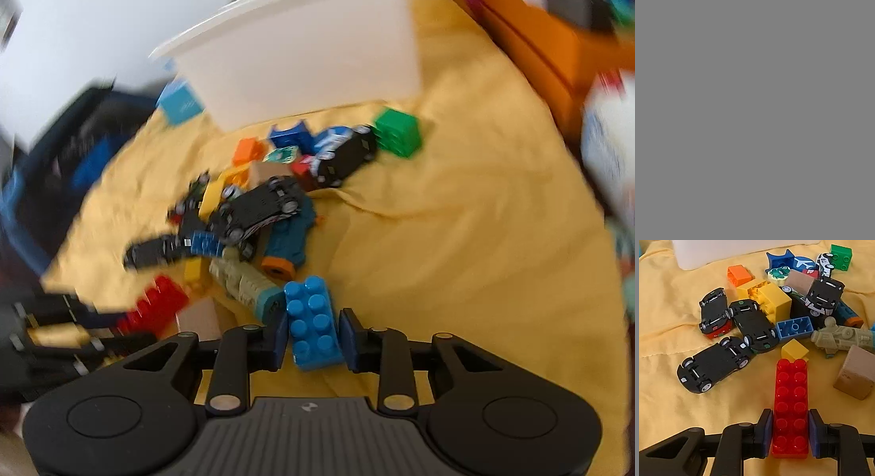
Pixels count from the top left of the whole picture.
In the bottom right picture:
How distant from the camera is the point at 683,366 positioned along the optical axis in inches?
6.73

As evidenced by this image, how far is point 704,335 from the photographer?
21.0 cm

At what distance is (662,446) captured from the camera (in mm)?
82

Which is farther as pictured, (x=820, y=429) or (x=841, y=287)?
(x=841, y=287)

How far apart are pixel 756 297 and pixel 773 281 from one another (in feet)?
0.180

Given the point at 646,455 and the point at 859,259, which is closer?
the point at 646,455

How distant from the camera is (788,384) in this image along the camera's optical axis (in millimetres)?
152

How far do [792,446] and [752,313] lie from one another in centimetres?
12.7

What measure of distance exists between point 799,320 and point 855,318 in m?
0.056

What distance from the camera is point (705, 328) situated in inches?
8.06

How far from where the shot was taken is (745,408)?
0.168 metres

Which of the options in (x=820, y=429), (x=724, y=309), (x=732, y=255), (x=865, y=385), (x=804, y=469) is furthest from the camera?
(x=732, y=255)

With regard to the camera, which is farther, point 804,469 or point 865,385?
point 865,385

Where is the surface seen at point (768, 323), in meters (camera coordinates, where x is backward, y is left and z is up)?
(-0.203, -0.010, 0.031)

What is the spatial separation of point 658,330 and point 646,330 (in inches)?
0.54

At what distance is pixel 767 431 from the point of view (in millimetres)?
104

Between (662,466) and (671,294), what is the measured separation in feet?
0.731

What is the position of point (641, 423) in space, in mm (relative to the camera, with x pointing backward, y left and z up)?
(-156, 91, -49)

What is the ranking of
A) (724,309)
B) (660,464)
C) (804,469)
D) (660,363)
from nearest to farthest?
1. (660,464)
2. (804,469)
3. (660,363)
4. (724,309)

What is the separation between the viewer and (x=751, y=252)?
0.301m

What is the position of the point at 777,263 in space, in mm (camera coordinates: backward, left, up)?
(-261, -22, 114)

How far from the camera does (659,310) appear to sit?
231 millimetres

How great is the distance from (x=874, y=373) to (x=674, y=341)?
17.6cm
